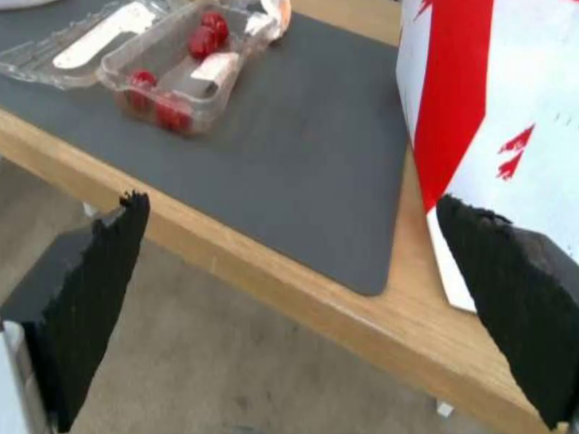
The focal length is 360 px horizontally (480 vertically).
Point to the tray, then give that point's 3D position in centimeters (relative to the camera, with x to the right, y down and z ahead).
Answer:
(163, 68), at (-12.2, -10.8, 33.2)

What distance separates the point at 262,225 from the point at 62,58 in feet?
0.763

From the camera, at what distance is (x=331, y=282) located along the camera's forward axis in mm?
231

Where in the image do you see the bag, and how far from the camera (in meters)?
(521, 75), 0.174 meters

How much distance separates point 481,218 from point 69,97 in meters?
0.319

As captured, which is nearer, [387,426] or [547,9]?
[547,9]

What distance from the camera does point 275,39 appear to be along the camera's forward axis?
1.518 feet

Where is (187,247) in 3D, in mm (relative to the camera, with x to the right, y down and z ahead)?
(-69, 15, 237)

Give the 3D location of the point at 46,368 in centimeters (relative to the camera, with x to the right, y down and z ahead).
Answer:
(-5.0, 2.4, 7.1)

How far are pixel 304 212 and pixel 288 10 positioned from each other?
11.75 inches

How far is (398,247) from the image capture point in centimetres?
26.0

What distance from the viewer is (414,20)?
25.5 cm

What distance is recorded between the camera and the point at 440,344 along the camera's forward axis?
220mm

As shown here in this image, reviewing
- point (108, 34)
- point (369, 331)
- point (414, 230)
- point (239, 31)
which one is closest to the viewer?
point (369, 331)

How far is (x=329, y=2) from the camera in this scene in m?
0.646

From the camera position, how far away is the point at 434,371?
216 mm

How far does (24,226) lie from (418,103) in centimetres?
132.1

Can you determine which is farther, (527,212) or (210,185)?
(210,185)

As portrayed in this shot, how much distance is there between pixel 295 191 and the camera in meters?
0.278
